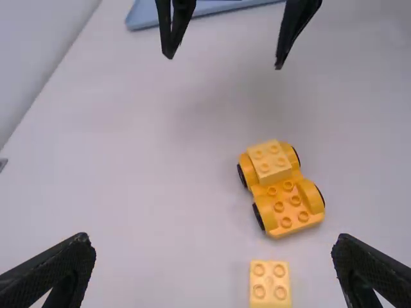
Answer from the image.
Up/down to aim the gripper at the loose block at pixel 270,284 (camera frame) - down
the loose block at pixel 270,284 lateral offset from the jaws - 5 centimeters to the right
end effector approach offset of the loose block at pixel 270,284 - 6 centimeters
